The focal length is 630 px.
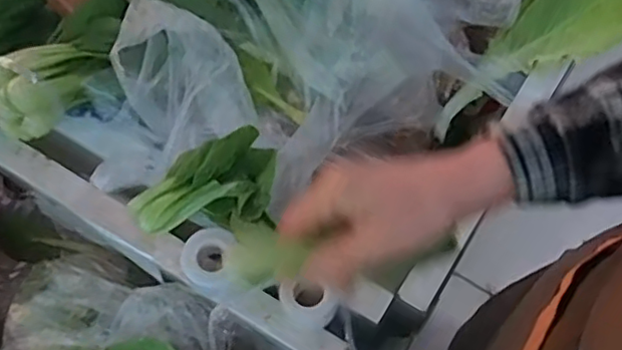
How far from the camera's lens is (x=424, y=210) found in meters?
0.358

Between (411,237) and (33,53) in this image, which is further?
(33,53)

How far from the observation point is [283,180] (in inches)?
22.11

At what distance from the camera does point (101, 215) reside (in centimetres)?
58.0

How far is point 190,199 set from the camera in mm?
557

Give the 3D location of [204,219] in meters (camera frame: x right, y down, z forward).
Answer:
(-0.097, 0.041, 0.569)

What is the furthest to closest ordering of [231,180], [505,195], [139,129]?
[139,129]
[231,180]
[505,195]

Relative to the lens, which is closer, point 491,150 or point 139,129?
point 491,150

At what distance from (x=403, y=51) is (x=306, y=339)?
0.283m

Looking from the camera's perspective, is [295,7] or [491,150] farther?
[295,7]

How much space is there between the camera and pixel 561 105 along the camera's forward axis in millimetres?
365

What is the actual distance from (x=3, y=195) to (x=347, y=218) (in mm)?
463

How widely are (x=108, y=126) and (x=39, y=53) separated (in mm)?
87

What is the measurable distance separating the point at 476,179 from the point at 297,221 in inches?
4.34

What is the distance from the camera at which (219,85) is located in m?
0.577

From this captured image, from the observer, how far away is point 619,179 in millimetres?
372

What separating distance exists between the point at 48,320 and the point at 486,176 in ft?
1.393

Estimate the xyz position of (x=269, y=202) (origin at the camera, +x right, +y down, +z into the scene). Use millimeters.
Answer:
(-37, 24, 553)

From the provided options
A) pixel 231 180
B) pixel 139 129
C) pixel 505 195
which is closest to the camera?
pixel 505 195

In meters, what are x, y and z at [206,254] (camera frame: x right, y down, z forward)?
(-0.090, 0.068, 0.534)

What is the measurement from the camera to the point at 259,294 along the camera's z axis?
539mm

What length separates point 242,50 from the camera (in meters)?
0.647

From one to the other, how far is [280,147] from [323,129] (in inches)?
1.69
